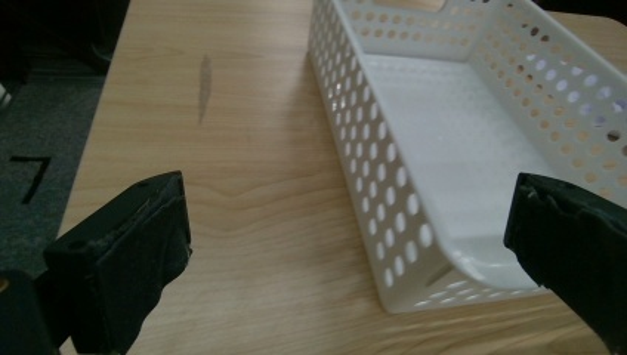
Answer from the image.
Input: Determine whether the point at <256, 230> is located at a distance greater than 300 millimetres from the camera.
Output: no
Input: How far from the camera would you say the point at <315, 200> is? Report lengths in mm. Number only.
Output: 213
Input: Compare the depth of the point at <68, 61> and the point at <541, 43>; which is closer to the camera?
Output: point at <541, 43>
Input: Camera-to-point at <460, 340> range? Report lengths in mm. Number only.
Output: 174
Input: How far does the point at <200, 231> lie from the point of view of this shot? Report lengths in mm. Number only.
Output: 185
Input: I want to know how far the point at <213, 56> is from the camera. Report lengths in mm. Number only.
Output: 289
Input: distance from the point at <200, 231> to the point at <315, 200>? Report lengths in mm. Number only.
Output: 74
